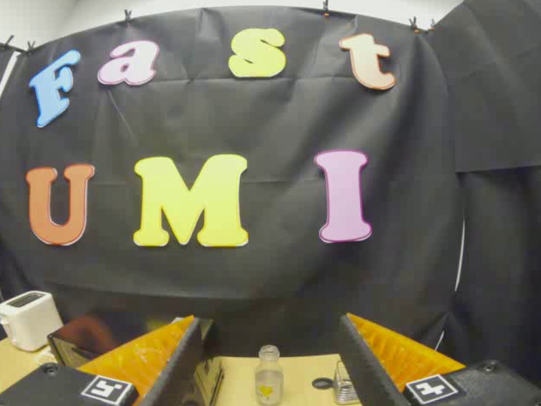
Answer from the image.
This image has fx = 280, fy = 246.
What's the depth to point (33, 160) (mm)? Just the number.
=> 734
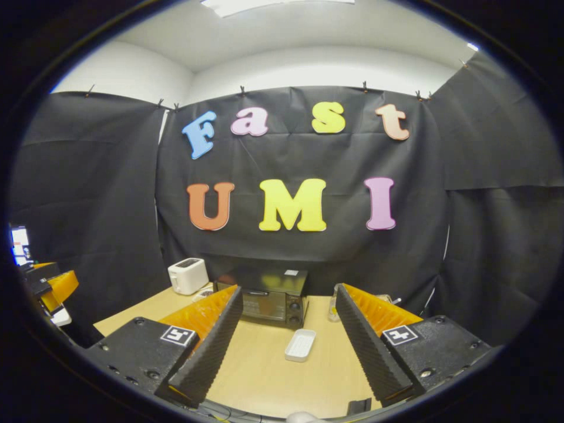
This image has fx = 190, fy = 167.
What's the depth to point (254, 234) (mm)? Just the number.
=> 1003
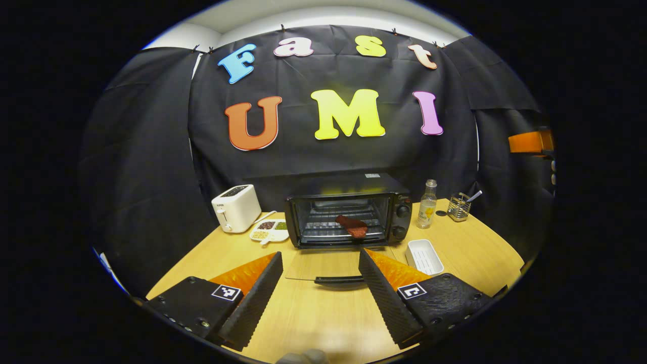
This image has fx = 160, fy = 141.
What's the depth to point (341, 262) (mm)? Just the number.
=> 389
